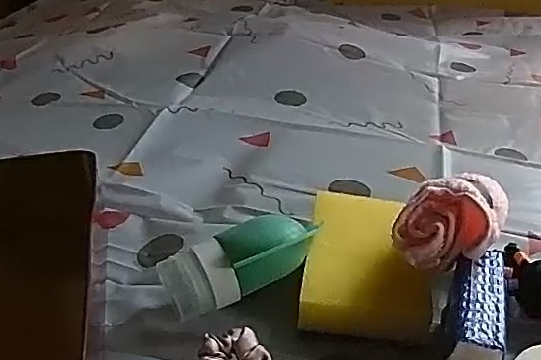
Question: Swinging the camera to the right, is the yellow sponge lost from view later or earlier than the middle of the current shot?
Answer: Later

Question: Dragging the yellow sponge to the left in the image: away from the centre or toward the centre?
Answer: Toward the centre

